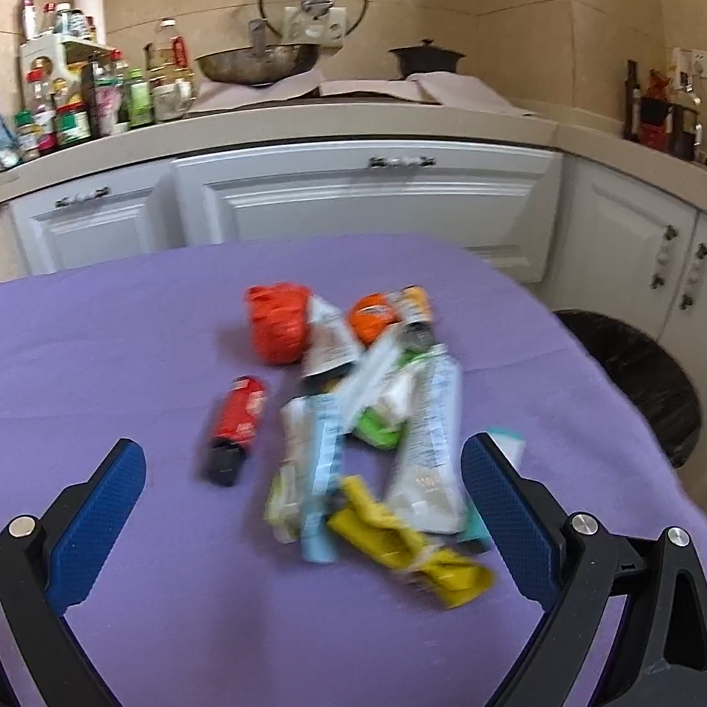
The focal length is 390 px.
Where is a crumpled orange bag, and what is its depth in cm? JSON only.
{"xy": [278, 320], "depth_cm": 26.9}
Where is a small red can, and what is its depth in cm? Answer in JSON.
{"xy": [237, 429], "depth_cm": 21.2}
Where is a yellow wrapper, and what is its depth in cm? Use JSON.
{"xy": [399, 537], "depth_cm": 14.9}
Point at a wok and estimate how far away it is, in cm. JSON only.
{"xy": [259, 62], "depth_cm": 68.6}
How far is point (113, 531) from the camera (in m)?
0.08
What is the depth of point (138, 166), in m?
0.61
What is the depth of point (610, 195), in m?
0.54
